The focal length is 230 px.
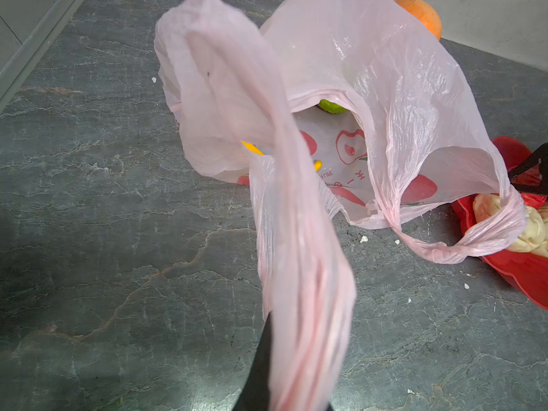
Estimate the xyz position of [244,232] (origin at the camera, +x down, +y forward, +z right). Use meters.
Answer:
(0.031, 0.294, -0.037)

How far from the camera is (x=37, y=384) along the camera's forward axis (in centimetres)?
22.0

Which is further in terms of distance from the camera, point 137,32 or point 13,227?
point 137,32

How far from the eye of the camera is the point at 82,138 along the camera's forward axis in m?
0.301

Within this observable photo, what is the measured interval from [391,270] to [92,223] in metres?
0.372

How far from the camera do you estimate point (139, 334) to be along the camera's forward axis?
24.3 cm

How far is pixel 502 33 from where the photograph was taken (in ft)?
1.759

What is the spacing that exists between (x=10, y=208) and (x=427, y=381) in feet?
1.657

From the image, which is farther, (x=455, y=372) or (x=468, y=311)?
(x=468, y=311)

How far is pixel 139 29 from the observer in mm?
377

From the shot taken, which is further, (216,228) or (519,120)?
(519,120)

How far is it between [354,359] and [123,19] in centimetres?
57.8

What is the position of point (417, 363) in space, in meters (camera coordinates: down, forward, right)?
(0.176, 0.277, 0.172)

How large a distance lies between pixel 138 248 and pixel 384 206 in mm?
265

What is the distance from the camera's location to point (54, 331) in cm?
23.4

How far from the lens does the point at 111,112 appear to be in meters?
0.319

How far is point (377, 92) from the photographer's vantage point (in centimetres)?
18.8
